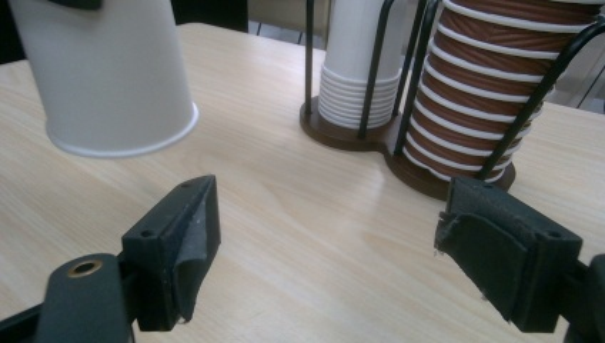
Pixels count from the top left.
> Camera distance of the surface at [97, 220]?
The surface at [97, 220] sits about 21.0 cm away.
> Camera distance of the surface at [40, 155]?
The surface at [40, 155] sits about 26.3 cm away.
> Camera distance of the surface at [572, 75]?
The surface at [572, 75] sits about 121.1 cm away.
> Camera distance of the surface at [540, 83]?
The surface at [540, 83] sits about 18.0 cm away.
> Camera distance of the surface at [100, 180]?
The surface at [100, 180] sits about 24.1 cm away.
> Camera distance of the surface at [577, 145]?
The surface at [577, 145] sits about 32.1 cm away.
